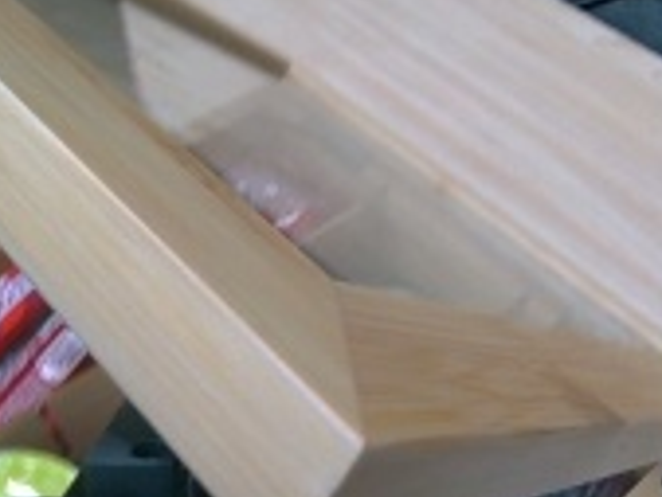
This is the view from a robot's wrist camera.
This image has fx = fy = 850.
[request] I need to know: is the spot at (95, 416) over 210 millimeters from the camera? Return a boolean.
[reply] True
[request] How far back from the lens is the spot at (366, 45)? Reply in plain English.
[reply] The z-distance from the camera to the spot at (366, 45) is 505 millimeters.
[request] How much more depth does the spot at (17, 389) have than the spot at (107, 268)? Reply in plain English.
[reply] Measured from the camera, the spot at (17, 389) sits behind the spot at (107, 268) by 225 millimeters.
